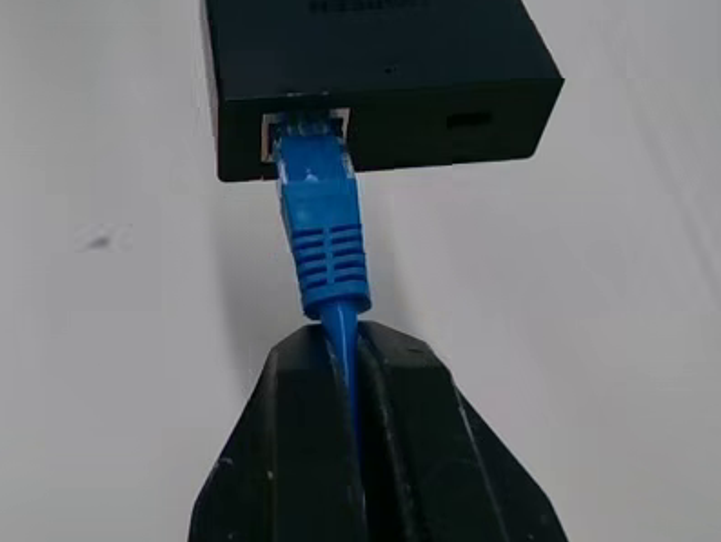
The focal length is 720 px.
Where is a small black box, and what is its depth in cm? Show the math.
Location: (400, 31)
Edges: (210, 61), (538, 36)
Size in the image = √((538 − 210)² + (61 − 36)²) = 329 px
True size ≈ 5.5 cm
Distance from the camera = focal length × true size / size in the image = 720 × 5.5 / 329 = 12.0 cm
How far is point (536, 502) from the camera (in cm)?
6.7
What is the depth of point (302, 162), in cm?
10.7
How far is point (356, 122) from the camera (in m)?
0.12
